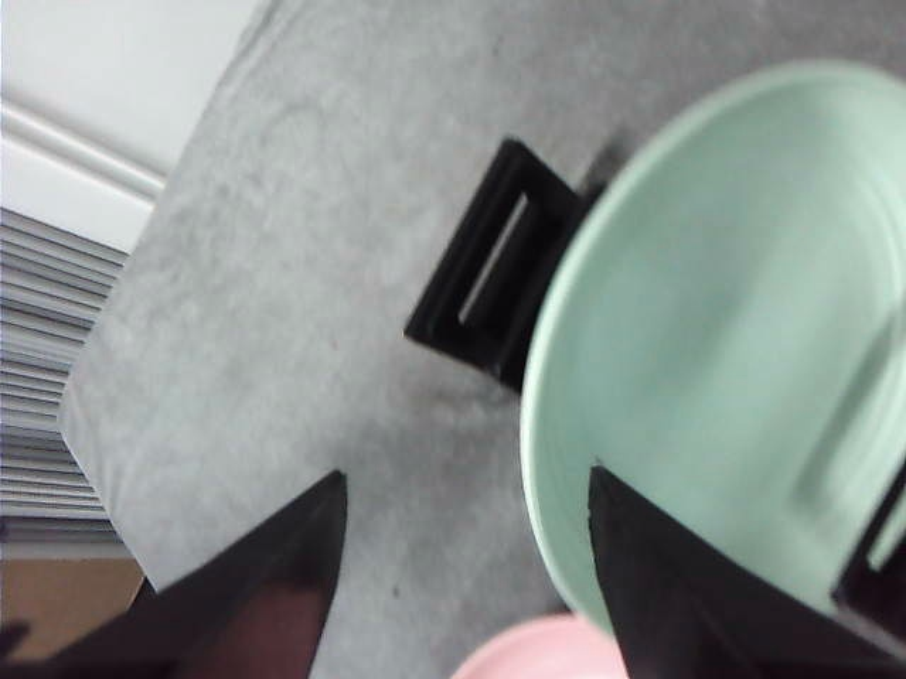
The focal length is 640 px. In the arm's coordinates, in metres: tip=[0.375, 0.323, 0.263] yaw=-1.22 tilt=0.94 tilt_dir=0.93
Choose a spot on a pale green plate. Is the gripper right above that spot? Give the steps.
Pale green plate: pixel (715, 357)
Spot straight below the gripper: (756, 550)
Gap right in the image: about 0.015 m, after correcting for the viewing angle (in raw pixels, the point is left of the landing spot)
Gap up in the image: about 0.065 m
Image right, in the arm's axes = (cos(yaw), sin(yaw)) = (cos(-1.22), sin(-1.22)) = (0.344, -0.939)
Image up, in the arm's axes = (-sin(yaw), cos(yaw)) = (0.939, 0.344)
Move = gap right * image right + gap up * image up = 0.015 * (0.344, -0.939) + 0.065 * (0.939, 0.344) = (0.066, 0.008) m
New position = tip + move = (0.375, 0.323) + (0.066, 0.008) = (0.441, 0.331) m
Length of the move = sqrt(0.066^2 + 0.008^2) = 0.066 m
Lined up (within 0.02 m)? 0.066 >= 0.02, so no
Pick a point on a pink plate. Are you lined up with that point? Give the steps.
Pink plate: pixel (555, 647)
Spot straight below the gripper: (756, 550)
Gap right in the image: about -0.095 m
Gap up in the image: about -0.045 m
Image right, in the arm's axes = (cos(yaw), sin(yaw)) = (cos(-1.22), sin(-1.22)) = (0.344, -0.939)
Image up, in the arm's axes = (-sin(yaw), cos(yaw)) = (0.939, 0.344)
Move = gap right * image right + gap up * image up = -0.095 * (0.344, -0.939) + (-0.045) * (0.939, 0.344) = (-0.075, 0.074) m
New position = tip + move = (0.375, 0.323) + (-0.075, 0.074) = (0.300, 0.397) m
Length of the move = sqrt((-0.075)^2 + 0.074^2) = 0.105 m
Lined up (within 0.02 m)? 0.105 >= 0.02, so no
